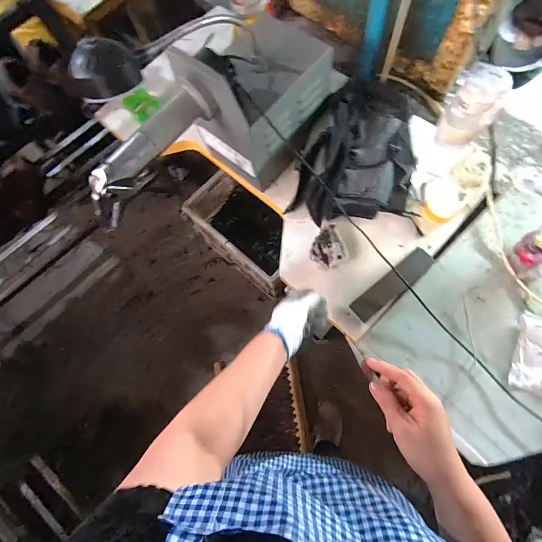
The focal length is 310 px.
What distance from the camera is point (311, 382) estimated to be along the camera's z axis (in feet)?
4.483

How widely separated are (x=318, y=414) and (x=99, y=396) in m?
1.041

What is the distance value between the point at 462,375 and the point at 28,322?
2.073 m

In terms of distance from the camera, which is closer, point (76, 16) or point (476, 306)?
point (476, 306)

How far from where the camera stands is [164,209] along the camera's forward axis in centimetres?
180.1

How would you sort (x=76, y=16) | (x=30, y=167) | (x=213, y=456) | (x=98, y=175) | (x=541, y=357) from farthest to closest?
(x=30, y=167) → (x=76, y=16) → (x=541, y=357) → (x=98, y=175) → (x=213, y=456)

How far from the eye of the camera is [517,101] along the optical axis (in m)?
1.005

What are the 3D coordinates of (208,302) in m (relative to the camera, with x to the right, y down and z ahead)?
(-0.327, 0.163, 1.618)

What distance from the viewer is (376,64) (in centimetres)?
83.3

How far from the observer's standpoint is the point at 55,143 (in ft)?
4.084

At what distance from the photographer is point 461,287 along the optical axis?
643 millimetres

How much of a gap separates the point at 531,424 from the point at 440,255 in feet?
1.152

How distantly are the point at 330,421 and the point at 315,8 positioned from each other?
150.9cm

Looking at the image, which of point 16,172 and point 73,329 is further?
point 73,329

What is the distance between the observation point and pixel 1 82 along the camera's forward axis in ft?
3.079

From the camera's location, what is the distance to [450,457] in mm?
332

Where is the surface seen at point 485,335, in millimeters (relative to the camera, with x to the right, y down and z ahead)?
(433, 131, 623)

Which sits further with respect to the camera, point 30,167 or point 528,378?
point 30,167

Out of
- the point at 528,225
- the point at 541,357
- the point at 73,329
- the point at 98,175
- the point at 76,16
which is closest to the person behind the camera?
the point at 98,175

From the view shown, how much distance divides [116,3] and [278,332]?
4.437 feet

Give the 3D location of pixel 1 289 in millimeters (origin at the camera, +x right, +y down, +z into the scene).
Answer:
(-1370, 92, 1568)

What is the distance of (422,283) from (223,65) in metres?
0.578

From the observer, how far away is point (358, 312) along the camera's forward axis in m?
0.665
